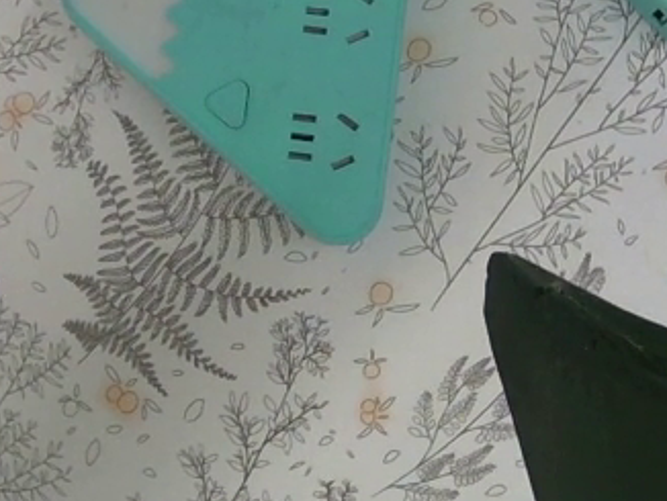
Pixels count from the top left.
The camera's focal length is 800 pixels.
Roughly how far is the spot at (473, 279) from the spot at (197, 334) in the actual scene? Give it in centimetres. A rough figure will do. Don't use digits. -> Ten centimetres
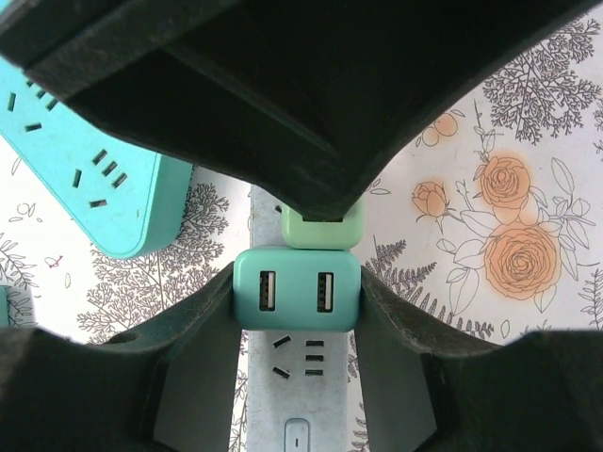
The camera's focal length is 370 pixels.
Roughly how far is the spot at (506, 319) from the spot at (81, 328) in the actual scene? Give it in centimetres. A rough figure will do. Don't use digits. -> Twenty-two centimetres
